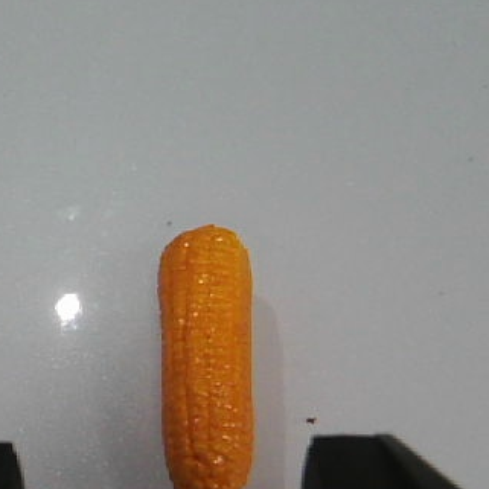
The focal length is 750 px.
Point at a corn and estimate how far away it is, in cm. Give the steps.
Position in the image: (204, 267)
Edges: (161, 376), (249, 374)
Span in the image = √((249 - 161)² + (376 - 374)²) = 88 px
Actual span ≈ 3.8 cm
Distance from the camera = focal length · actual span / span in the image = 750 · 3.8 / 88 = 32.4 cm
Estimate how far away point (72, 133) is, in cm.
45.4
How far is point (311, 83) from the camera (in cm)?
44.5
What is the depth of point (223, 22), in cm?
48.2
